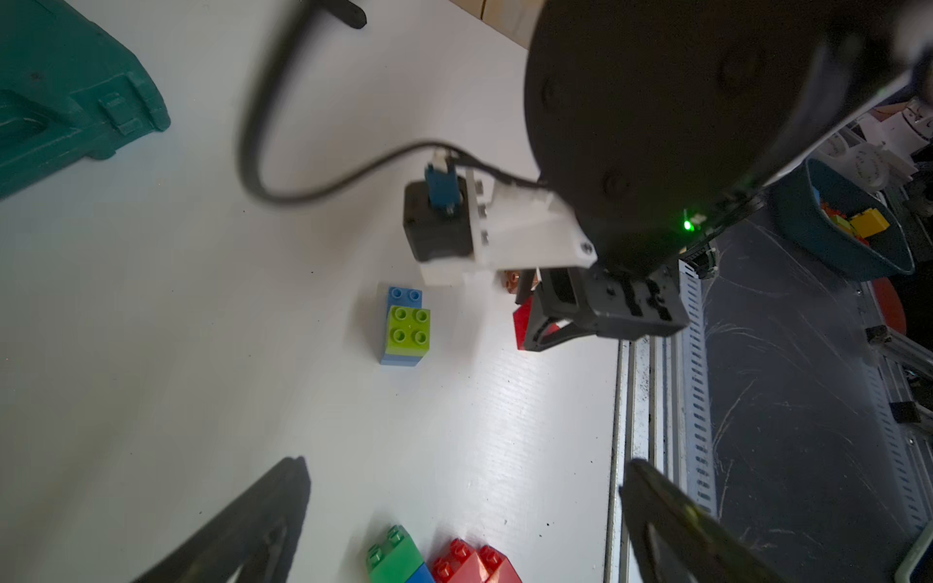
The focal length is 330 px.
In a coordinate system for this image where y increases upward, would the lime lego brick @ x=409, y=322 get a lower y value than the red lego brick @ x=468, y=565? no
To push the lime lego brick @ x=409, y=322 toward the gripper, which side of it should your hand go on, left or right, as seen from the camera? left
